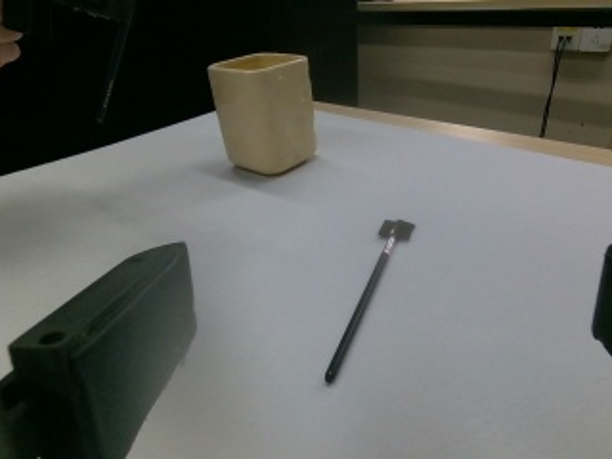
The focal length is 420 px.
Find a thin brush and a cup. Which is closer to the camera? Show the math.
Thin brush: at (366, 297), depth ≈ 26.9 cm
Cup: at (262, 113), depth ≈ 40.2 cm
Comparison: 26.9 < 40.2
Closer: thin brush
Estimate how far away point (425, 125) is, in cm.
61.2
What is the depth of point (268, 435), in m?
0.196
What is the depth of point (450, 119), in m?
1.632
